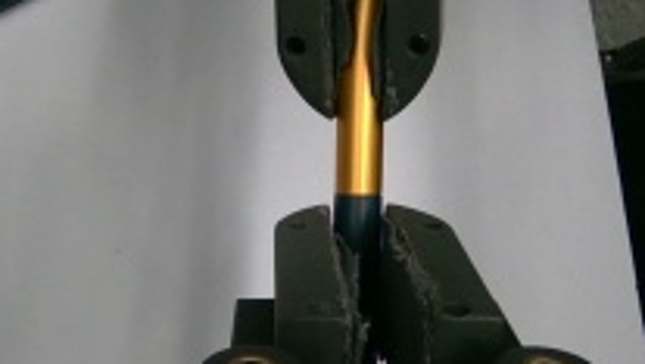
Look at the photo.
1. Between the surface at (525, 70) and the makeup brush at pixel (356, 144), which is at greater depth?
The surface at (525, 70).
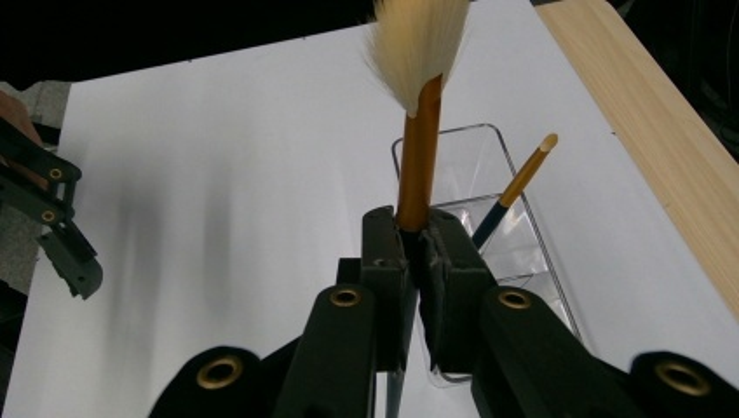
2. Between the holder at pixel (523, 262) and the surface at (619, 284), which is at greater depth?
The surface at (619, 284).
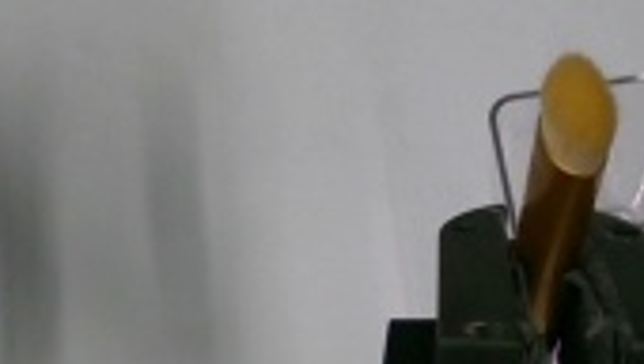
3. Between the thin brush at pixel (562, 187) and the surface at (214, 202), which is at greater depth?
The surface at (214, 202).
